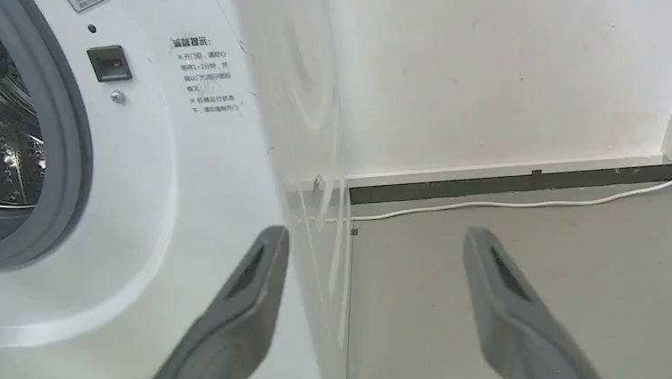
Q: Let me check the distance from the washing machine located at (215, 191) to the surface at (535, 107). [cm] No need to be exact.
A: about 70 centimeters
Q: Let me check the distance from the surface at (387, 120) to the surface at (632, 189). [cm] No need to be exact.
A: about 52 centimeters
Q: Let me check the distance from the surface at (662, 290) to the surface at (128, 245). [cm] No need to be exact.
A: about 75 centimeters
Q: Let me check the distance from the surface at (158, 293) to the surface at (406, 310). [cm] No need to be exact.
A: about 43 centimeters
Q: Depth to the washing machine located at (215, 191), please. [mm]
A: about 313 millimeters
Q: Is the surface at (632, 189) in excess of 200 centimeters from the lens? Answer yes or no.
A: no
